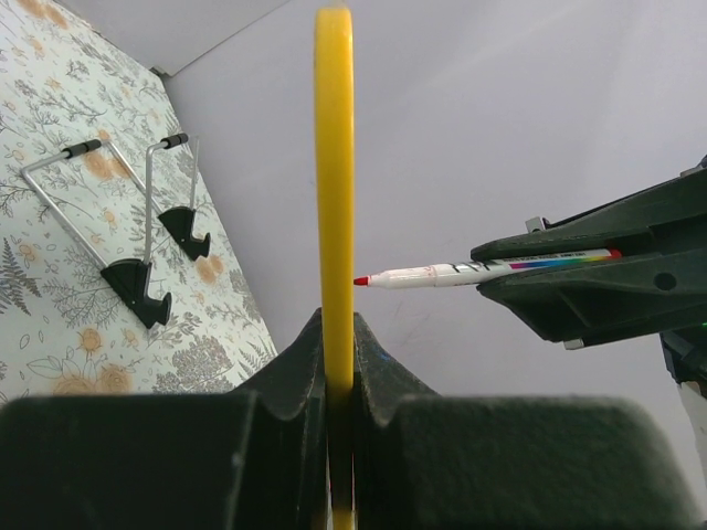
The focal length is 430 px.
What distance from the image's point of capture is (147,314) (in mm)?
408

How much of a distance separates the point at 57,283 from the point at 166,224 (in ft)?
0.644

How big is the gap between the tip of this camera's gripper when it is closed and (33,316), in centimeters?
27.2

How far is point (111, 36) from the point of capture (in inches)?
25.26

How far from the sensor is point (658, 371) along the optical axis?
23.70 inches

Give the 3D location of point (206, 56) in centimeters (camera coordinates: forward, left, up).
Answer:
(75.7, 24.4, 37.4)

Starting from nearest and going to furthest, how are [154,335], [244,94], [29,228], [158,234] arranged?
[29,228] → [154,335] → [158,234] → [244,94]

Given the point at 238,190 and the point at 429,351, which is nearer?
the point at 429,351

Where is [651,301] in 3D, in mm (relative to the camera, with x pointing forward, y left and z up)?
(203, -145, -16)

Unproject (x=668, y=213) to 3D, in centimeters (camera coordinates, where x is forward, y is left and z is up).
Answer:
(19.7, -14.9, 2.6)

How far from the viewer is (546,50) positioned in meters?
0.634

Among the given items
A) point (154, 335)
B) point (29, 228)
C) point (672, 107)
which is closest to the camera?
point (29, 228)

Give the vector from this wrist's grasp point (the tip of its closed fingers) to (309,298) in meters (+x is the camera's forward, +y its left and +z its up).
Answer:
(0.548, 0.055, -0.029)

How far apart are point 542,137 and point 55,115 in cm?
61.7

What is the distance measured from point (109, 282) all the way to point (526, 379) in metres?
0.564

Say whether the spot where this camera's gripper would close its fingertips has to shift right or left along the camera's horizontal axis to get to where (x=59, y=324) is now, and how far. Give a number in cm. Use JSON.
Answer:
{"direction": "left", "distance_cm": 21.4}

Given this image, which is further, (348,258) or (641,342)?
(641,342)

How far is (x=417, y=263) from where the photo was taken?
67.0 cm

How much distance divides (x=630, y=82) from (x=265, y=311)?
25.19 inches

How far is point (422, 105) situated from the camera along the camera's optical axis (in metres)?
0.672

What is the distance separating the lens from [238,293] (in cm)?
63.3

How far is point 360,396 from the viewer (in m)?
0.084

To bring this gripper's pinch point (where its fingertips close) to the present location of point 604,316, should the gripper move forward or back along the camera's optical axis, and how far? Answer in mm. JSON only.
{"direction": "forward", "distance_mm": 65}

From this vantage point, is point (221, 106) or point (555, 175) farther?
point (221, 106)

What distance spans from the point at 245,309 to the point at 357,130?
1.084 feet

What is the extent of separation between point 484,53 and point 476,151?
151 millimetres

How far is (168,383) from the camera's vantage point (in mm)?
407
